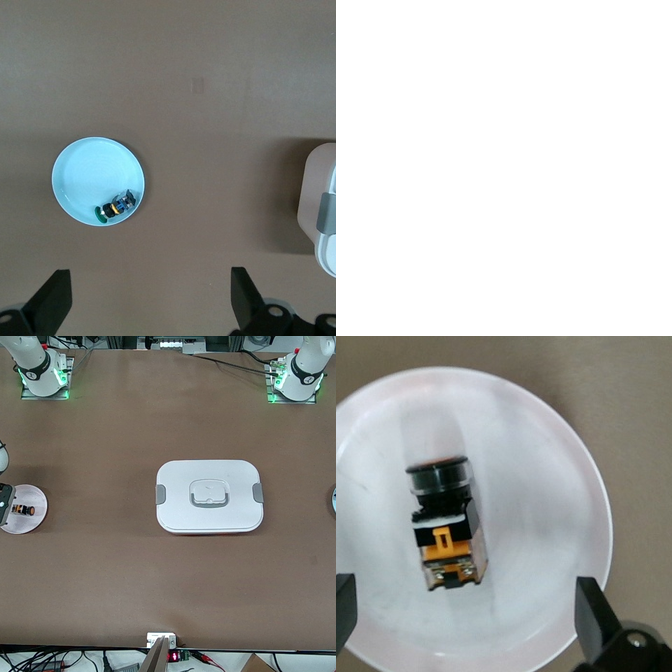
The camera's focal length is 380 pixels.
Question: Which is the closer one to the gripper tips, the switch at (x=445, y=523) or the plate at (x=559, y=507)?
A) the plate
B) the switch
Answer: B

